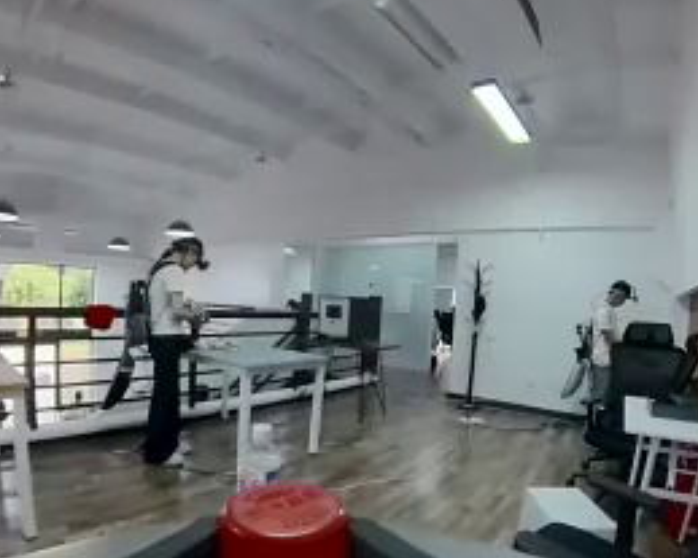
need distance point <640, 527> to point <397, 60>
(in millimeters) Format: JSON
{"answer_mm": 4225}

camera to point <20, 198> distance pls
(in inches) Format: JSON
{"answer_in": 207.9}

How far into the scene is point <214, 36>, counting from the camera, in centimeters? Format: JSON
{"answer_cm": 351.9}

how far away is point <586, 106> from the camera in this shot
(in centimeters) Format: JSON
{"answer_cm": 380.3}

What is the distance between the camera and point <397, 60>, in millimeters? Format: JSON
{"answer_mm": 3844}

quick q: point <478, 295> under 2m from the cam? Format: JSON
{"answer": false}

